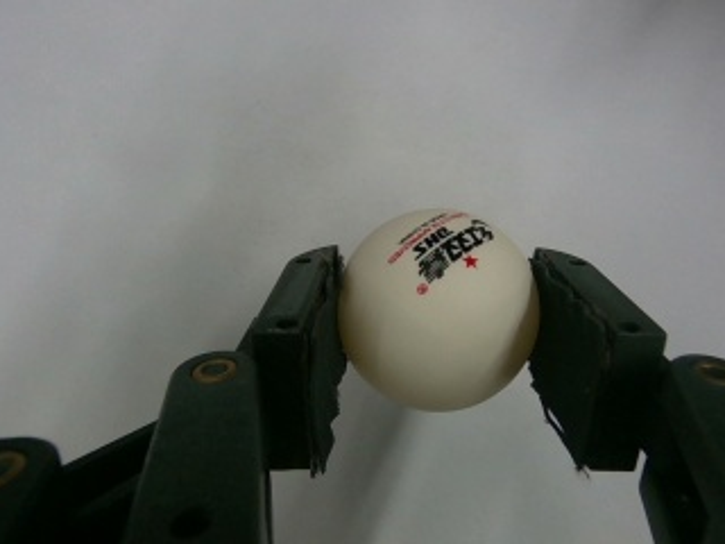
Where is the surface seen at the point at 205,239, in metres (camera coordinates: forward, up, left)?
(0.154, 0.010, 0.048)

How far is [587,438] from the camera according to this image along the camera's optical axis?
0.066 m

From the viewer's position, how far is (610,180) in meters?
0.163

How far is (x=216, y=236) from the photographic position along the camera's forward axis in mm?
155

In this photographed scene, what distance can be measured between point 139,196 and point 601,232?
0.492 ft

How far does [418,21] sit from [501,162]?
0.058 meters

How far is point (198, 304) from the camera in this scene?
0.151 meters

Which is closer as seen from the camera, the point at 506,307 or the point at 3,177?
the point at 506,307

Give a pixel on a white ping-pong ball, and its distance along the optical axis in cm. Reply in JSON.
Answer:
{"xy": [438, 309], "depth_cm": 7.2}

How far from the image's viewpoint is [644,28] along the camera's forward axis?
0.570 ft

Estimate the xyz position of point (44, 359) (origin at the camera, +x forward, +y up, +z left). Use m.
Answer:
(0.146, -0.025, 0.092)

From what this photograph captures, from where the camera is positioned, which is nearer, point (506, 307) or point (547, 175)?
point (506, 307)

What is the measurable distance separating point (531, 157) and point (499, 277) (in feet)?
0.339

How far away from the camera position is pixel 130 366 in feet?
0.482

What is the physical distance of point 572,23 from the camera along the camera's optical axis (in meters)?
0.173

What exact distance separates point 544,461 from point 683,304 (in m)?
0.070

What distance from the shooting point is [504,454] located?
14.7 cm

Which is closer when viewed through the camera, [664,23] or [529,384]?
[529,384]
